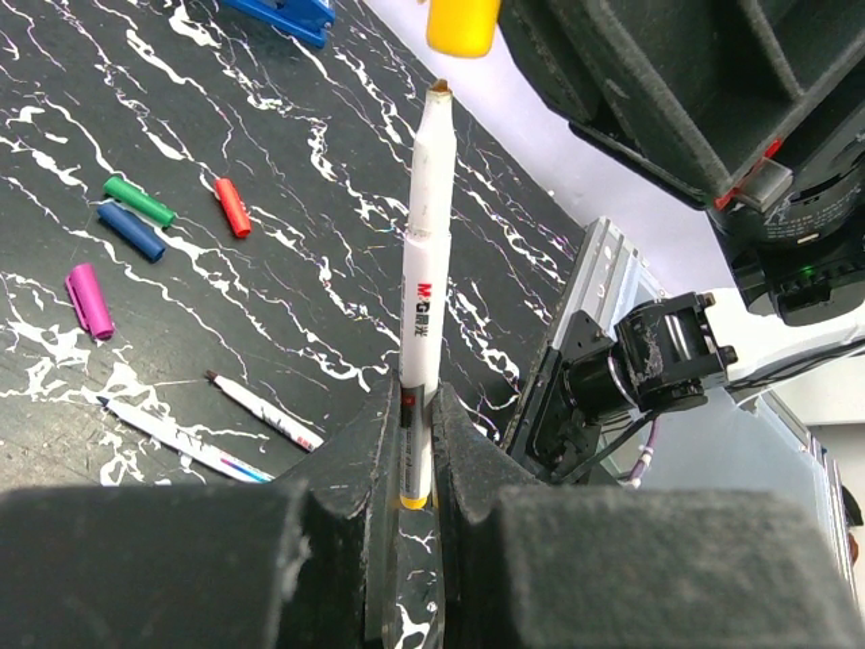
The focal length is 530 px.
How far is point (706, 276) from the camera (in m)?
0.70
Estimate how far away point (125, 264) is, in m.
0.32
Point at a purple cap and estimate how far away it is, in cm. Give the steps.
Pixel: (83, 284)
Edges: (76, 266), (101, 338)
Size in pixels = √((101 − 76)² + (338 − 266)²) = 76 px
True size ≈ 4.4 cm
Distance from the camera = focal length × true size / size in pixels = 530 × 4.4 / 76 = 30.7 cm
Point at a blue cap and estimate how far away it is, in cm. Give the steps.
Pixel: (115, 217)
Edges: (101, 204), (161, 253)
Size in pixels = √((161 − 101)² + (253 − 204)²) = 77 px
True size ≈ 4.5 cm
Distance from the camera = focal length × true size / size in pixels = 530 × 4.5 / 77 = 31.0 cm
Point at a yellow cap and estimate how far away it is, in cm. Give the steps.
Pixel: (461, 26)
Edges: (427, 29), (493, 29)
Size in pixels = 493 − 427 = 66 px
True size ≈ 1.1 cm
Distance from the camera = focal length × true size / size in pixels = 530 × 1.1 / 66 = 8.8 cm
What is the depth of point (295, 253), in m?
0.40
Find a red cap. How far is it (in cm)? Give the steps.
Pixel: (238, 219)
Edges: (221, 179), (246, 236)
Size in pixels = √((246 − 221)² + (236 − 179)²) = 62 px
True size ≈ 4.5 cm
Distance from the camera = focal length × true size / size in pixels = 530 × 4.5 / 62 = 38.5 cm
